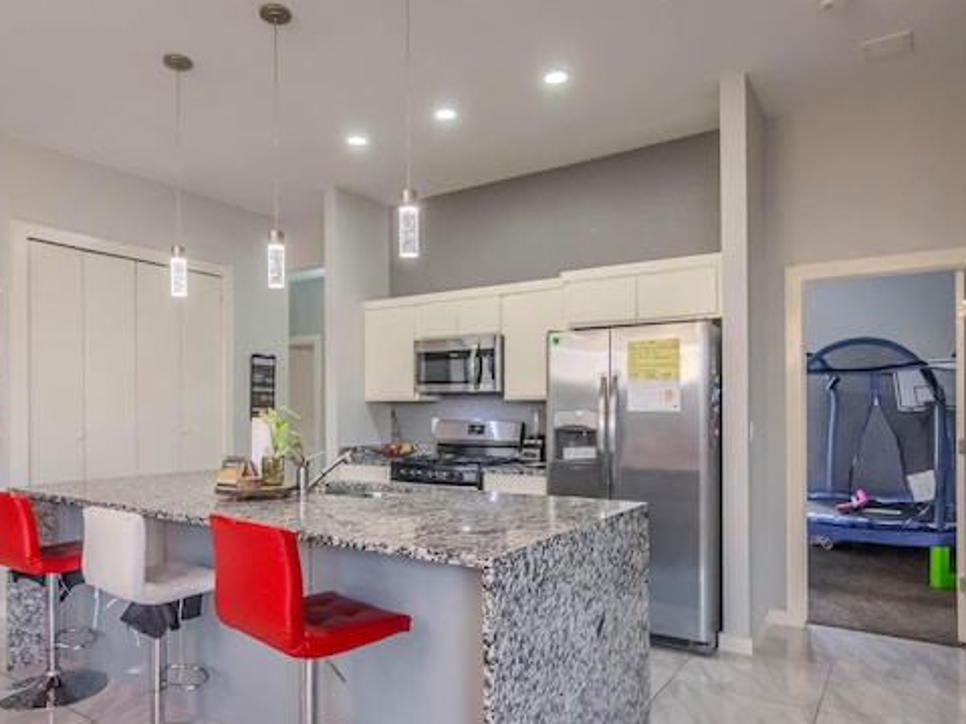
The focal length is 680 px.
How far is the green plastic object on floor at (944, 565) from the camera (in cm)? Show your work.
Edge pixels: (942, 545), (942, 590)
Real span ≈ 32.3 cm
Apparent span = 590 - 545 = 45 px
Distance from the camera = focal length × real span / apparent span = 680 × 32.3 / 45 = 488.1 cm
